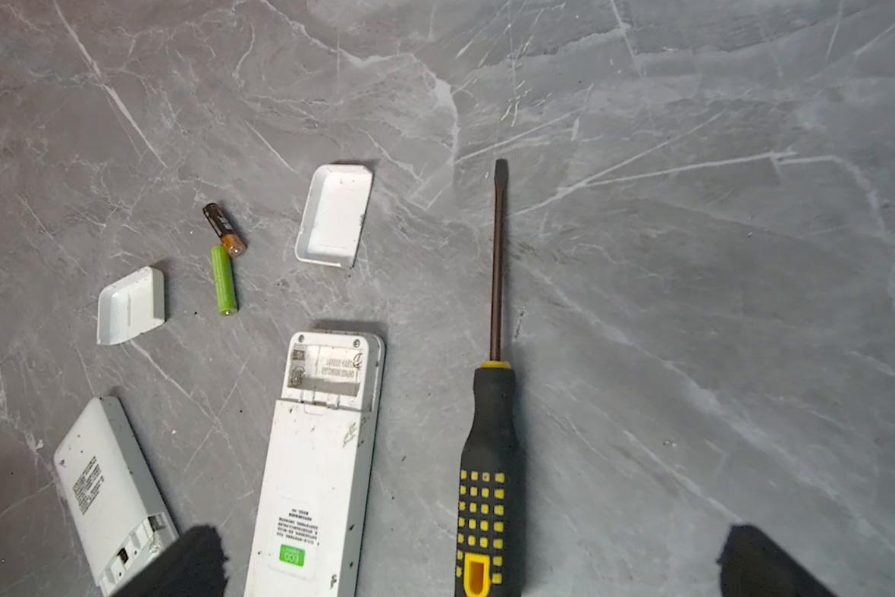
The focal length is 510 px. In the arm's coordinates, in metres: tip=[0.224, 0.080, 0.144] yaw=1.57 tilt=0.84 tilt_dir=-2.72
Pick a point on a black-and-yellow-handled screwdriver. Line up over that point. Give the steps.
Black-and-yellow-handled screwdriver: at (494, 469)
Going straight down, the gripper lands at: (598, 476)
Error right in the picture ≈ -0.037 m
Error up in the picture ≈ 0.004 m
Picture right, in the arm's axes = (cos(yaw), sin(yaw)) = (cos(1.57), sin(1.57)) = (0.001, 1.000)
Picture up, in the arm's axes = (-sin(yaw), cos(yaw)) = (-1.000, 0.001)
Move = error right * picture right + error up * picture up = -0.037 * (0.001, 1.000) + 0.004 * (-1.000, 0.001) = (-0.004, -0.037) m
Goal = tip + move = (0.224, 0.080) + (-0.004, -0.037) = (0.220, 0.043) m
Length of the move = sqrt((-0.004)^2 + (-0.037)^2) = 0.037 m
Already lined up (within 0.02 m)? 0.037 >= 0.02, so no
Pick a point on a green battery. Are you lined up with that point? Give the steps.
Green battery: at (221, 253)
Going straight down, the gripper lands at: (598, 476)
Error right in the picture ≈ -0.224 m
Error up in the picture ≈ 0.117 m
Picture right, in the arm's axes = (cos(yaw), sin(yaw)) = (cos(1.57), sin(1.57)) = (0.001, 1.000)
Picture up, in the arm's axes = (-sin(yaw), cos(yaw)) = (-1.000, 0.001)
Move = error right * picture right + error up * picture up = -0.224 * (0.001, 1.000) + 0.117 * (-1.000, 0.001) = (-0.117, -0.224) m
Goal = tip + move = (0.224, 0.080) + (-0.117, -0.224) = (0.107, -0.144) m
Length of the move = sqrt((-0.117)^2 + (-0.224)^2) = 0.253 m
Lined up (within 0.02 m)? 0.253 >= 0.02, so no
